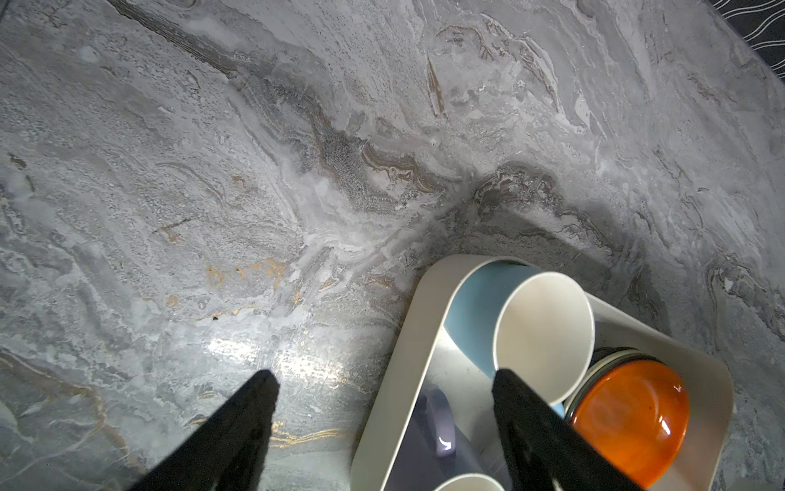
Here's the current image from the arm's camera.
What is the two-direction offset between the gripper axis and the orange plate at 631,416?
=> Right 274mm, then down 222mm.
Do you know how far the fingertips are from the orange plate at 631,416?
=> About 372mm.
